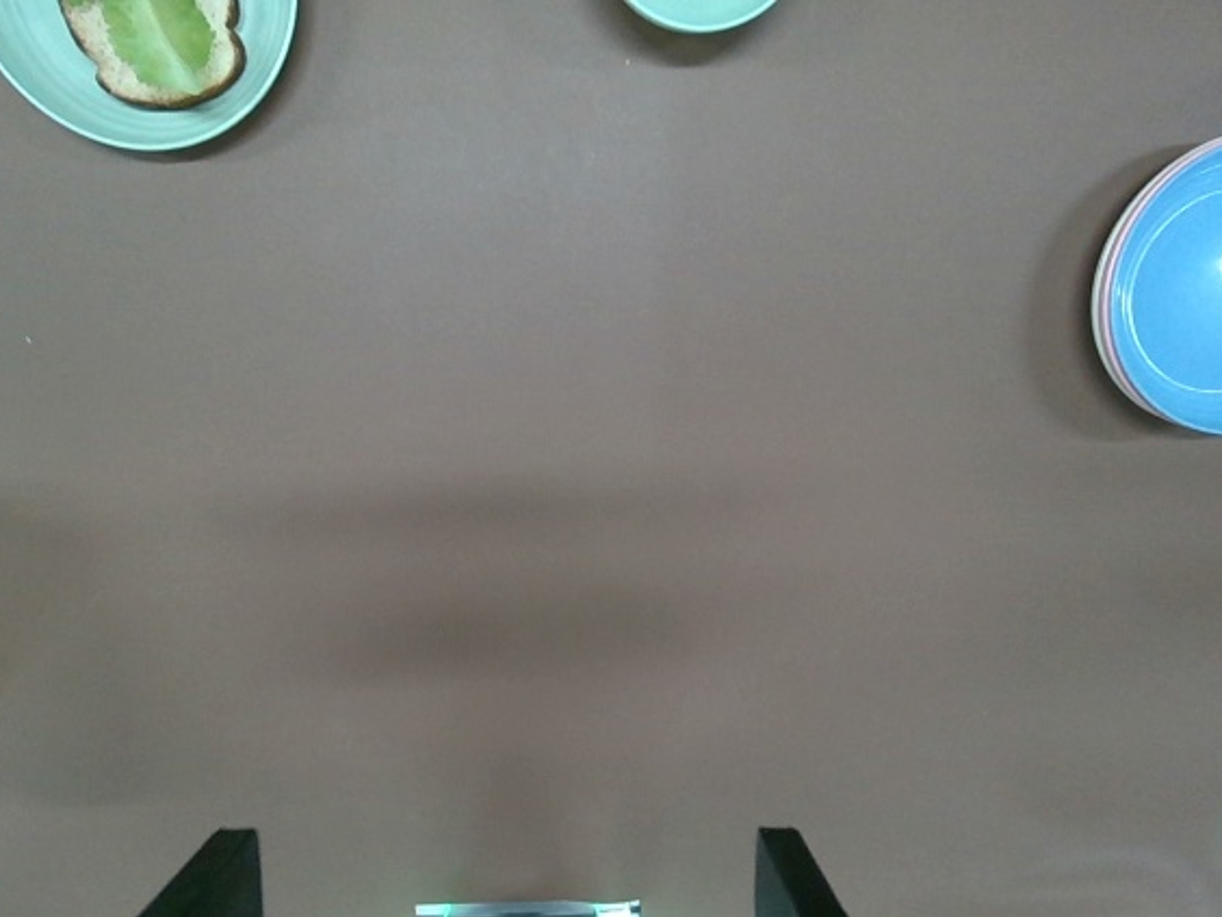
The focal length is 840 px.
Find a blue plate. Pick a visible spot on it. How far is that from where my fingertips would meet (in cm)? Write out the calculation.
Where the fingertips would meet: pixel (511, 847), depth ~ 16.4 cm
Blue plate: pixel (1179, 269), depth ~ 58.5 cm
Forward = object depth - fingertip depth = 58.5 - 16.4 = 42.1 cm
Right of the fingertips ~ 44.3 cm
Down from the fingertips ~ -24.5 cm
Straight-line distance = sqrt(forward**2 + right**2 + down**2) = sqrt(42.1**2 + 44.3**2 + (-24.5)**2) = 65.8 cm
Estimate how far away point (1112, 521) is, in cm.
64.7
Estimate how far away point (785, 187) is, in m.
0.569
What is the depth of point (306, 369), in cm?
58.8
